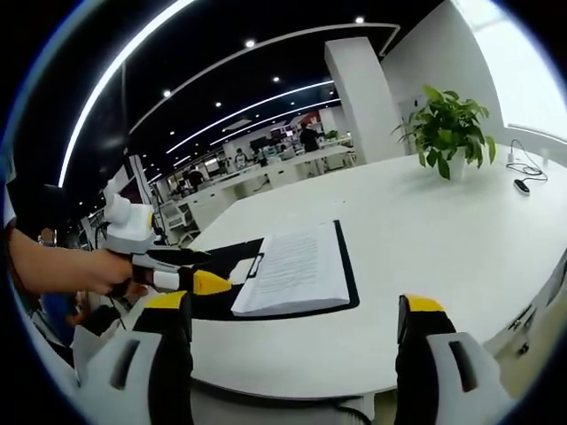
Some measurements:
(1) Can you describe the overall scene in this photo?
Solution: A wide-angle view shows a large white table in an office, with a stack of printed paper on a black clipboard or folder and a leafy green plant further back. Gripper jaws with yellow tips show at the bottom, and someone's arm reaches in from the left with another yellow-tipped device. Behind the table are desks, a few people and a dark ceiling with bright lights.
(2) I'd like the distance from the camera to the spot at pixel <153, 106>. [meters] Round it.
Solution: 2.2 meters
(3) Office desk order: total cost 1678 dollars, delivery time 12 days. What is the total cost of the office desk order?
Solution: 1678 dollars
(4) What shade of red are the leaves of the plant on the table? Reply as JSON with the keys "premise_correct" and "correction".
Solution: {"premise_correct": false, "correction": "The plant's leaves are green, not red."}
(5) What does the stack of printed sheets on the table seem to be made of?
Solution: It seems to be made of paper.
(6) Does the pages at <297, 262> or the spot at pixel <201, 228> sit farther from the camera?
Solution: The spot at pixel <201, 228>
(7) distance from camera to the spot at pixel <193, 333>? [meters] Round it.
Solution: 0.3 meters
